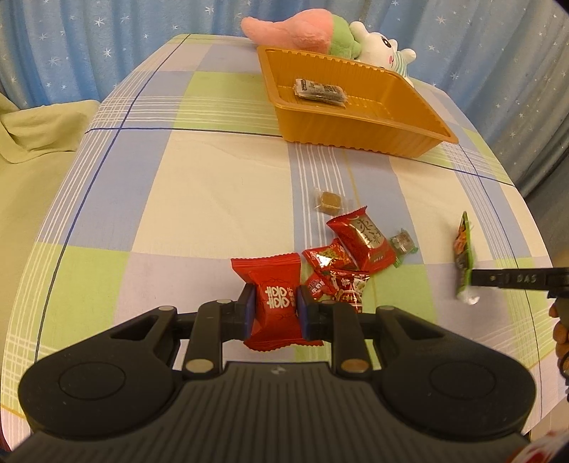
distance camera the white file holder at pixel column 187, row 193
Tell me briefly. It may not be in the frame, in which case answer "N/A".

N/A

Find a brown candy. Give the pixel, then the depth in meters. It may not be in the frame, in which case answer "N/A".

column 328, row 201, 0.269 m

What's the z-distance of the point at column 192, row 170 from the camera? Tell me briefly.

Estimated at 0.273 m.

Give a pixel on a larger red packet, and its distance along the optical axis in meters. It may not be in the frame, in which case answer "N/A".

column 362, row 238, 0.226 m

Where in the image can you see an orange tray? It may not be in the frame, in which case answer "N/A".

column 355, row 124

